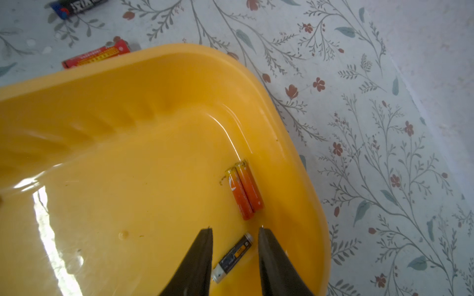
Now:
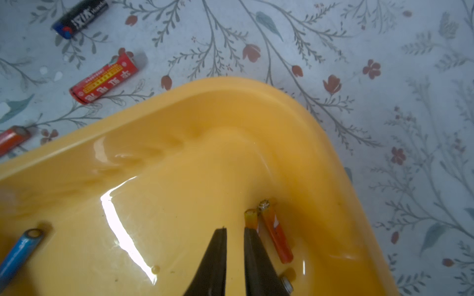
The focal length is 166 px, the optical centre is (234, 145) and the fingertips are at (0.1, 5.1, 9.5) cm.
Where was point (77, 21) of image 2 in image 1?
[77, 5]
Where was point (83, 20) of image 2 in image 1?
[82, 6]
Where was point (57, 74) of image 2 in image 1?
[46, 48]
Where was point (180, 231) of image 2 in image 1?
[152, 199]
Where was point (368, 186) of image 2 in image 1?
[317, 170]
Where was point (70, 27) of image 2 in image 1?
[68, 9]
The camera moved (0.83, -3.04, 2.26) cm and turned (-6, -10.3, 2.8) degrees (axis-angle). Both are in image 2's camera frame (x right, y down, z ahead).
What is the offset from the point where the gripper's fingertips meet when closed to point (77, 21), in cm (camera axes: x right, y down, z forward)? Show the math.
Match in image 1: (77, 5)
Lens distortion: small
With the camera's turn undone = (77, 5) rotated by (6, 10.3, -2.8) degrees = (109, 3)
Shift in x = 109 - 77 = 32 px
Pixels from centre = 109 - 234 = -125 px
Depth = (focal length * move right - pixels from centre * move ahead) / shift = (166 * 0.83 - (-125) * 2.26) / 32 = (137.78 - (-282.5)) / 32 = 420.28 / 32 = 13.1 cm
Right of the camera ≈ -12.5 cm
Down from the camera ≈ -9.2 cm
Offset = (right, down, depth) - fingertips = (-12.5, -9.2, 13.1) - (0.1, 5.1, 9.5) = (-12.6, -14.3, 3.6) cm
Between the fingers? no
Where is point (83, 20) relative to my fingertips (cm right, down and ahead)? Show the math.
Match in image 1: (82, 6)
Lens distortion: small
With the camera's turn undone = (82, 6) rotated by (6, 10.3, -2.8) degrees = (113, 3)
Shift in x = 113 - 83 = 30 px
Pixels from centre = 113 - 234 = -121 px
Depth = (focal length * move right - pixels from centre * move ahead) / shift = (166 * 0.83 - (-121) * 2.26) / 30 = (137.78 - (-273.46)) / 30 = 411.24 / 30 = 13.7 cm
Right of the camera ≈ -12.6 cm
Down from the camera ≈ -9.6 cm
Offset = (right, down, depth) - fingertips = (-12.6, -9.6, 13.7) - (0.1, 5.1, 9.5) = (-12.7, -14.7, 4.2) cm
Between the fingers? no
